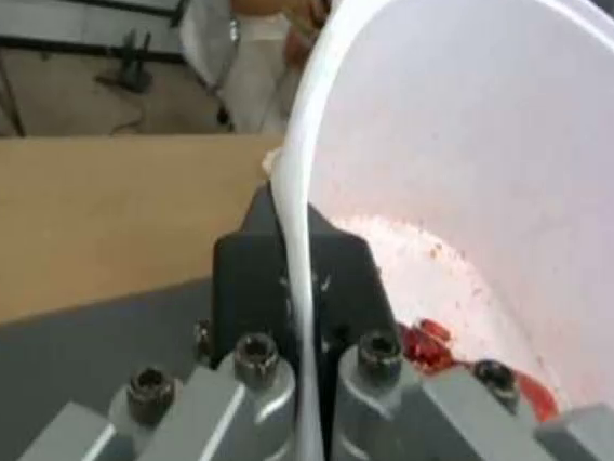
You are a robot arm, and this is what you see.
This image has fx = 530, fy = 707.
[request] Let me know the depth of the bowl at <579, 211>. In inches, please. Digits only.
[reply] 9.2
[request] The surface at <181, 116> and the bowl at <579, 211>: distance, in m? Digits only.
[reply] 2.885
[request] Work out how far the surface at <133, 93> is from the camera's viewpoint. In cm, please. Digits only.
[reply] 289.9
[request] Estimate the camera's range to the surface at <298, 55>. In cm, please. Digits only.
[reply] 200.2
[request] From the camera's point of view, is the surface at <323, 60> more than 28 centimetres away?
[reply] no
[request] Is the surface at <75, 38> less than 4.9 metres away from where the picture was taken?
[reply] yes
